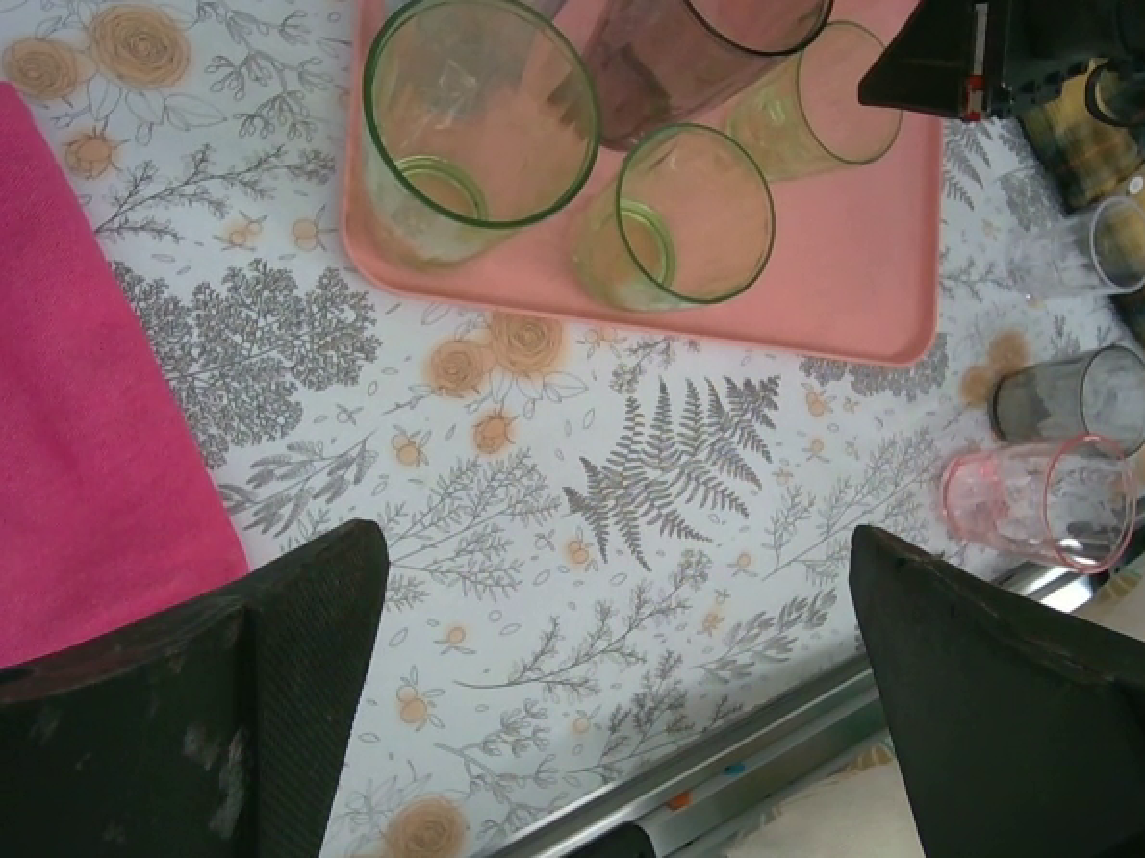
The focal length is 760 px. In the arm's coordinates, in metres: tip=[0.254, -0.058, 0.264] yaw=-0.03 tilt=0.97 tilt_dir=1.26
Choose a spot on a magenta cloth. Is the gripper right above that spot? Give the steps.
Magenta cloth: at (118, 529)
Going straight down, the gripper lands at: (432, 501)
Error right in the image ≈ -0.135 m
Error up in the image ≈ -0.011 m
Image right, in the arm's axes = (cos(yaw), sin(yaw)) = (cos(-0.03), sin(-0.03)) = (1.000, -0.030)
Image up, in the arm's axes = (-sin(yaw), cos(yaw)) = (0.030, 1.000)
Move = error right × image right + error up × image up = -0.135 × (1.000, -0.030) + (-0.011) × (0.030, 1.000) = (-0.135, -0.007) m
Target = tip + move = (0.254, -0.058) + (-0.135, -0.007) = (0.119, -0.065) m
Length of the move = √((-0.135)² + (-0.007)²) = 0.135 m
Lined up (within 0.02 m)? 0.135 ≥ 0.02, so no
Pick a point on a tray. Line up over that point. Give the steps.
Tray: at (843, 289)
Going straight down, the gripper lands at: (432, 501)
Error right in the image ≈ 0.261 m
Error up in the image ≈ 0.136 m
Image right, in the arm's axes = (cos(yaw), sin(yaw)) = (cos(-0.03), sin(-0.03)) = (1.000, -0.030)
Image up, in the arm's axes = (-sin(yaw), cos(yaw)) = (0.030, 1.000)
Move = error right × image right + error up × image up = 0.261 × (1.000, -0.030) + 0.136 × (0.030, 1.000) = (0.265, 0.128) m
Target = tip + move = (0.254, -0.058) + (0.265, 0.128) = (0.519, 0.070) m
Length of the move = √(0.265² + 0.128²) = 0.294 m
Lined up to begin with (within 0.02 m)? 0.294 ≥ 0.02, so no
